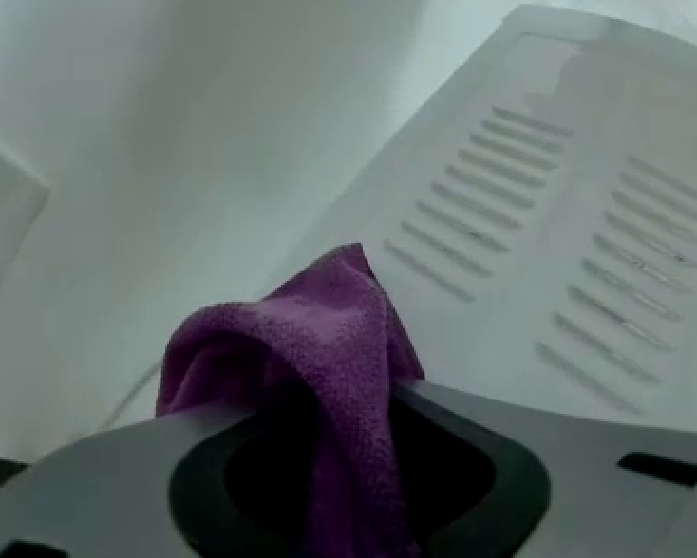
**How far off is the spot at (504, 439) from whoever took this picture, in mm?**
68 millimetres

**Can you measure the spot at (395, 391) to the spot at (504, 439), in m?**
0.034 metres

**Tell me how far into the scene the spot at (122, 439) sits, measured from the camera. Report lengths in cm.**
6.6 centimetres

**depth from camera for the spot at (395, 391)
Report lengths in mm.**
89 millimetres

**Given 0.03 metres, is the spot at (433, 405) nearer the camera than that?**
No

